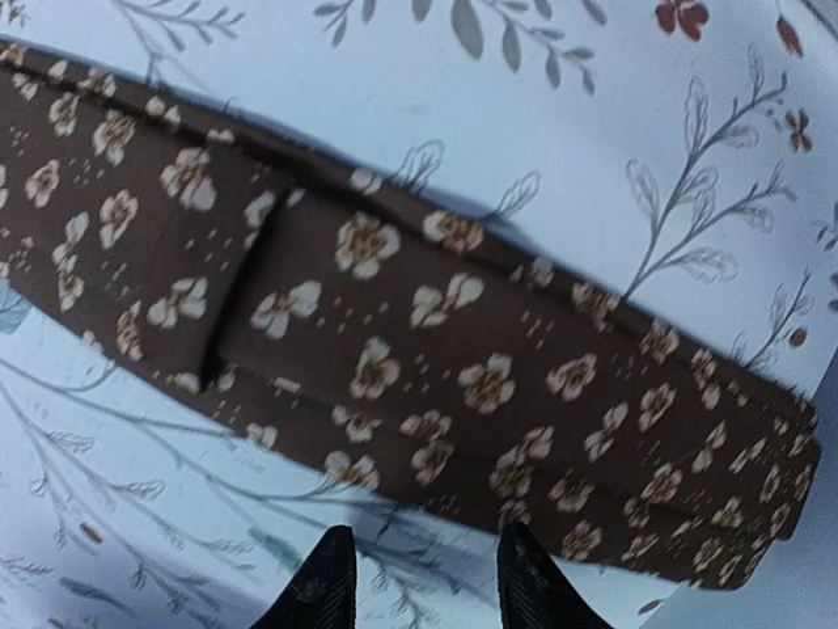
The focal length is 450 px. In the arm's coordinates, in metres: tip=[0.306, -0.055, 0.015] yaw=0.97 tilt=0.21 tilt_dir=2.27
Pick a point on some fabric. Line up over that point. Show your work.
Fabric: at (347, 321)
Going straight down, the gripper lands at: (425, 526)
Offset right in the picture: about -0.013 m
Offset up in the picture: about 0.053 m
Picture right, in the arm's axes = (cos(yaw), sin(yaw)) = (cos(0.97), sin(0.97)) = (0.565, 0.825)
Picture up, in the arm's axes = (-sin(yaw), cos(yaw)) = (-0.825, 0.565)
Move = offset right * picture right + offset up * picture up = -0.013 * (0.565, 0.825) + 0.053 * (-0.825, 0.565) = (-0.051, 0.019) m
New position = tip + move = (0.306, -0.055) + (-0.051, 0.019) = (0.255, -0.036) m
Length of the move = sqrt((-0.051)^2 + 0.019^2) = 0.054 m
Lined up before the move (within 0.02 m)? 0.054 >= 0.02, so no
